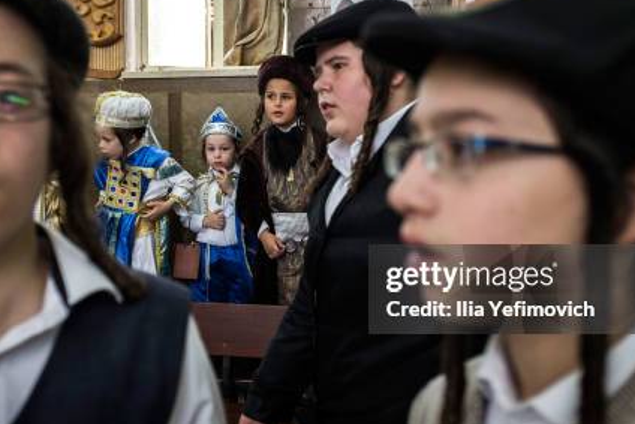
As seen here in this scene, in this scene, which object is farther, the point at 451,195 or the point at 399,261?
the point at 399,261

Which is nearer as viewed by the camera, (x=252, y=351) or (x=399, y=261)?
(x=399, y=261)

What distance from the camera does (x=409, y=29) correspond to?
2.80ft

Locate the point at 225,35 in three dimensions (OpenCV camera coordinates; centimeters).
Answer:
(-80, -154, 664)

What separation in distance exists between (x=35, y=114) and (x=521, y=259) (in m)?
0.69

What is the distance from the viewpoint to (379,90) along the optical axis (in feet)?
7.07

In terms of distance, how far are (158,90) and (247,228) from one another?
210 centimetres

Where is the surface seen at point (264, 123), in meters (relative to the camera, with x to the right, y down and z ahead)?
(-0.43, -0.72, 6.20)

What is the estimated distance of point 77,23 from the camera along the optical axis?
120 cm

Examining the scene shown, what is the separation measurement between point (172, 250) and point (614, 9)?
15.9 ft

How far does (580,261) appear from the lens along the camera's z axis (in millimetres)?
885

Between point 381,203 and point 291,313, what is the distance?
46cm

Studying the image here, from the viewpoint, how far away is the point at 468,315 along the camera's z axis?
1.07 meters

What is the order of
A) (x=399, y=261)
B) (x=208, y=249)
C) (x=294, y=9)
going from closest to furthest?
(x=399, y=261)
(x=208, y=249)
(x=294, y=9)

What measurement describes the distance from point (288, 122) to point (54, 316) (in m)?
4.01

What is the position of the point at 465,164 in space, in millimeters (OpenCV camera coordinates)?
(165, -54, 865)

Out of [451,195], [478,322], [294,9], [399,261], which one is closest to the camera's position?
[451,195]

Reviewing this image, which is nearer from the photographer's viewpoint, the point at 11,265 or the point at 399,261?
the point at 11,265

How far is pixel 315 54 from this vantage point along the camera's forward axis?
7.74 feet

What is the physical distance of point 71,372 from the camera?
1.09 meters

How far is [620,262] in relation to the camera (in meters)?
0.90

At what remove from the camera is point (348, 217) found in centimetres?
209

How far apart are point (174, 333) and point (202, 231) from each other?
414 cm
